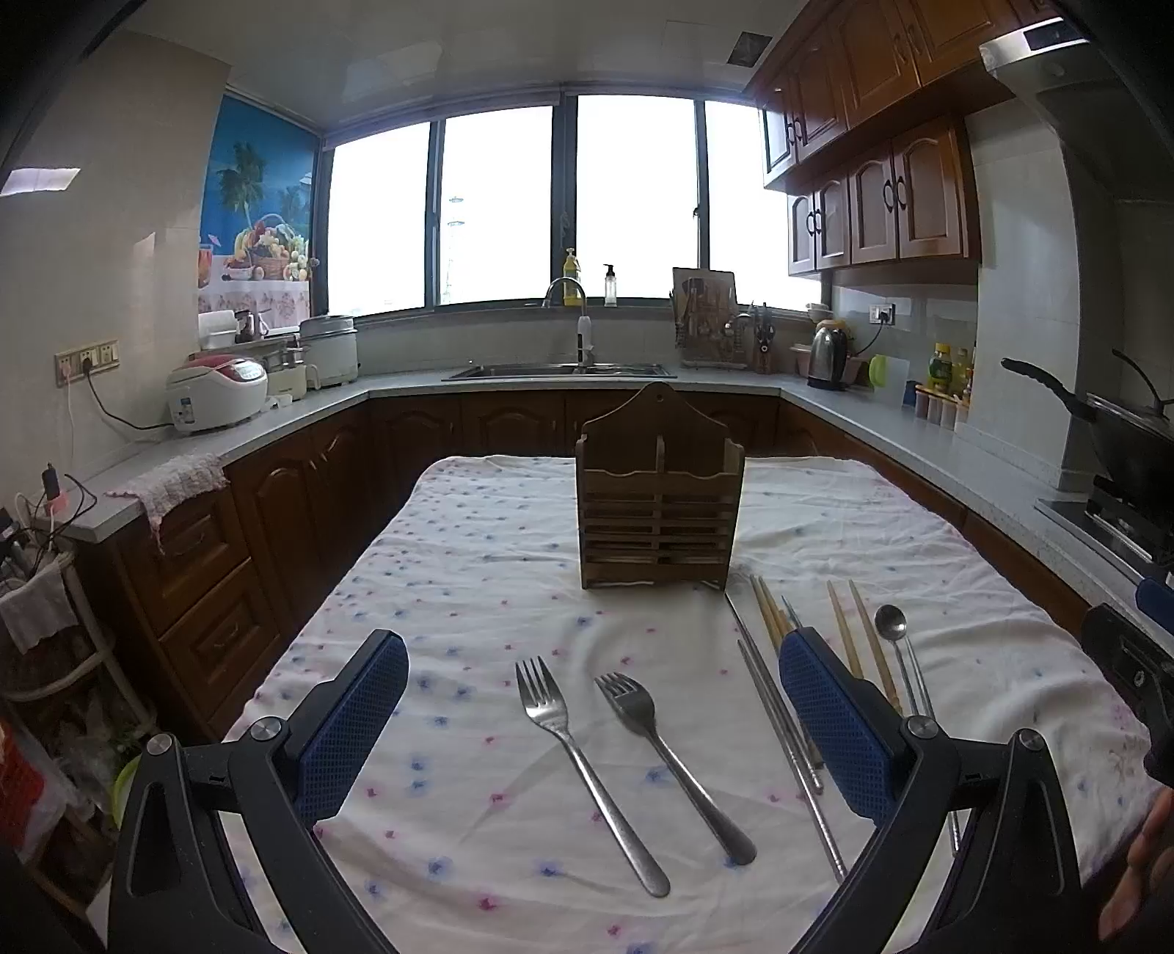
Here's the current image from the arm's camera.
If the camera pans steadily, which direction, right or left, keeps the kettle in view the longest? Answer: right
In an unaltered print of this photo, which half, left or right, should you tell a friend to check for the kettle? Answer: right
